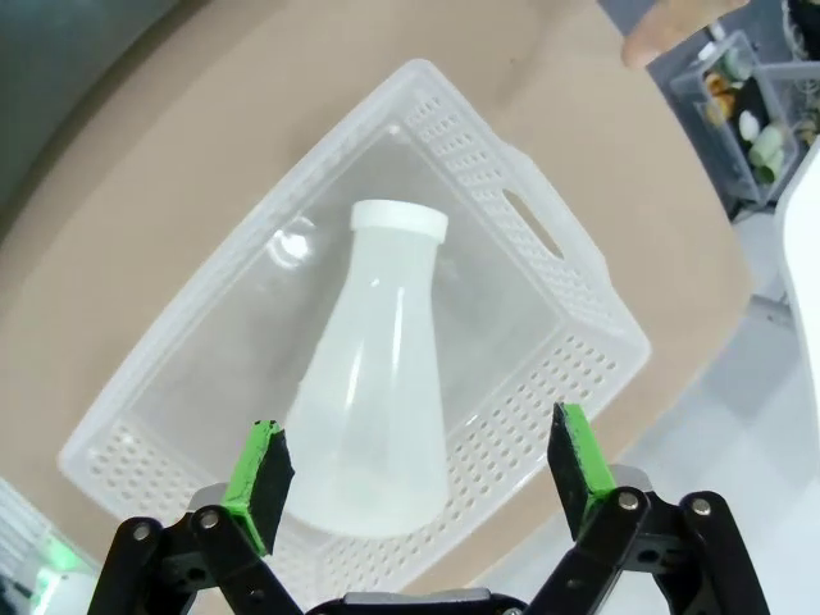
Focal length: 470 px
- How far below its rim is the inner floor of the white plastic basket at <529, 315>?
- 7.5 cm.
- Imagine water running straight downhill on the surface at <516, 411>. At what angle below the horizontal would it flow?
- 87°.
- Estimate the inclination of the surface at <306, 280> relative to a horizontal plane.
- 0°.
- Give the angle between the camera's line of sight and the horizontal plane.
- 73°.
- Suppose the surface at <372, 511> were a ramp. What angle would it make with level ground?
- 20°.
